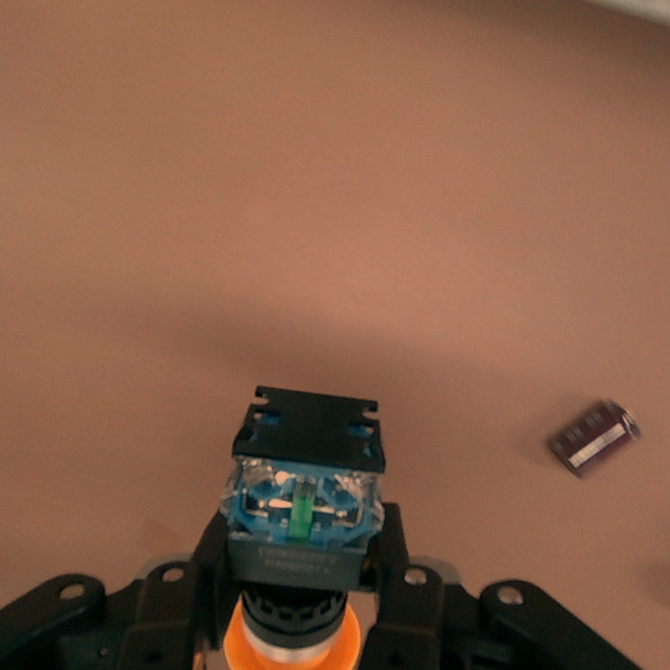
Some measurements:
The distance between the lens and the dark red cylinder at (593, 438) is 35.8 cm.
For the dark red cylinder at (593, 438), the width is 3.3 cm.
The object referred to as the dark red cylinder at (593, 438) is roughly 5.6 cm long.
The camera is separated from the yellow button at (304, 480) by 12.7 cm.
